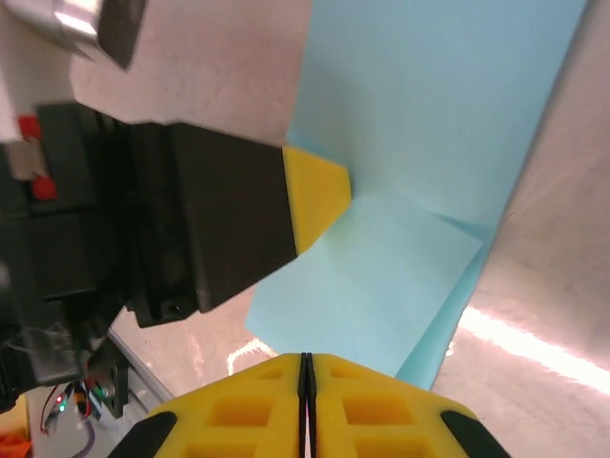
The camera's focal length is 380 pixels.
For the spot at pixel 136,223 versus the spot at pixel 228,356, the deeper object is the spot at pixel 228,356.
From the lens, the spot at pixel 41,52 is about 0.110m away.
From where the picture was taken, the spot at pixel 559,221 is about 0.105m away.
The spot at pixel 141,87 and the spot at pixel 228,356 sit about 0.184m from each other.
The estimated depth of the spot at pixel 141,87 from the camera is 0.249m.
